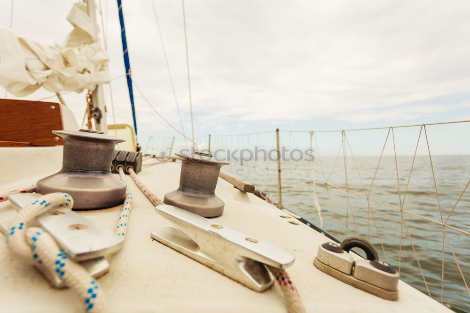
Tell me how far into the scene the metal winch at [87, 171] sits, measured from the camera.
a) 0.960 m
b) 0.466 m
b) 0.466 m

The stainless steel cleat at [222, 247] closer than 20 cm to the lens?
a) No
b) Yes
a) No

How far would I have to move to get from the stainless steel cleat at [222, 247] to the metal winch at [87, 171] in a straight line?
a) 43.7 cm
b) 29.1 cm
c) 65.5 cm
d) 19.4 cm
b) 29.1 cm

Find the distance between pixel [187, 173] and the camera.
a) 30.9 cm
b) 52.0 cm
b) 52.0 cm

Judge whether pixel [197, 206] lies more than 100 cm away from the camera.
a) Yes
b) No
b) No

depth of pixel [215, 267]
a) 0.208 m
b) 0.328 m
b) 0.328 m

